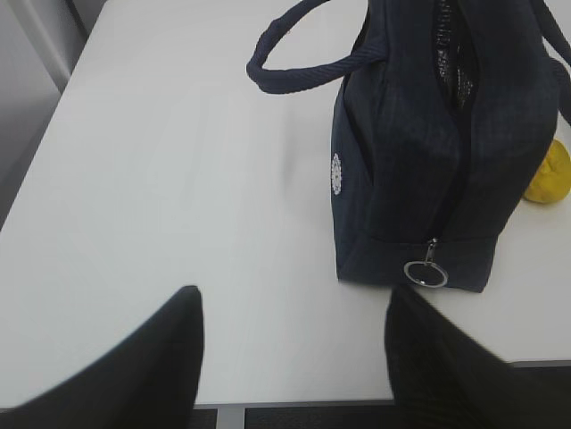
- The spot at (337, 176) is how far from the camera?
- 13.6 inches
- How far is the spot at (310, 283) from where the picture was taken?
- 14.3 inches
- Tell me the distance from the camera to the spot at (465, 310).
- 13.5 inches
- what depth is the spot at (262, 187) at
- 16.9 inches
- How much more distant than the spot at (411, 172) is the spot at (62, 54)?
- 12.4 inches
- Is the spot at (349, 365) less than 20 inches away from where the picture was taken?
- yes
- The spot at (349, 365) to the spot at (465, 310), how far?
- 4.0 inches
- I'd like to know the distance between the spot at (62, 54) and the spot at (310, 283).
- 17.3 inches
